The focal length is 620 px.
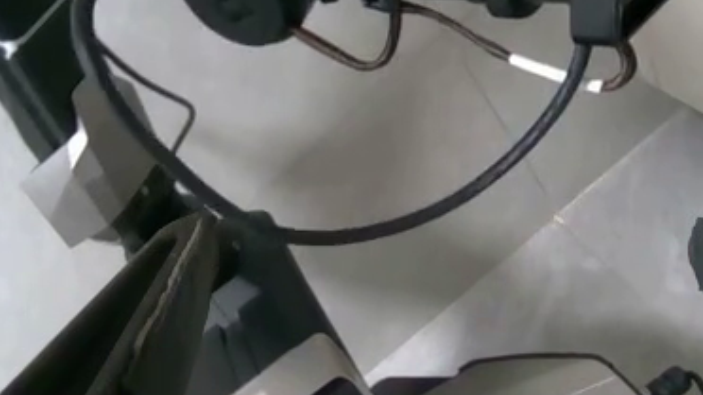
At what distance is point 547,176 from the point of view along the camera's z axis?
0.896 metres

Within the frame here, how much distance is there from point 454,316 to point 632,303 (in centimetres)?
28.0

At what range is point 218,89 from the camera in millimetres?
687

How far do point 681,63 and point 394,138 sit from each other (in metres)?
0.363

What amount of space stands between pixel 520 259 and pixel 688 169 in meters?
0.273

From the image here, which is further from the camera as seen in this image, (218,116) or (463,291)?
(463,291)

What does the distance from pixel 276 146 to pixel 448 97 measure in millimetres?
221

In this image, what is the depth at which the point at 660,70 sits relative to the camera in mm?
790

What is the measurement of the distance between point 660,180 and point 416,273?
37.7cm

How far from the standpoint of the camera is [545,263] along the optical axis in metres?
0.900

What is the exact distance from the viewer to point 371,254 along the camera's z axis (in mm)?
879

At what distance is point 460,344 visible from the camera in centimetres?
92.1

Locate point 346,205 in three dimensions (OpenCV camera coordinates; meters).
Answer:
(-0.004, 0.011, 0.819)

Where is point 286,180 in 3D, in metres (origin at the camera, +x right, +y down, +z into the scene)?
(-0.077, -0.019, 0.773)

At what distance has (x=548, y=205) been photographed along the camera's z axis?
927 millimetres

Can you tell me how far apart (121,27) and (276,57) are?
6.03 inches

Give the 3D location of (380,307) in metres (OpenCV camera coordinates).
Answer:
(0.046, 0.168, 0.934)

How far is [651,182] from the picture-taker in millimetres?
859

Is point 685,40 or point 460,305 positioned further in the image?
point 460,305

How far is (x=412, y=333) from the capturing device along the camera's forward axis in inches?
38.79
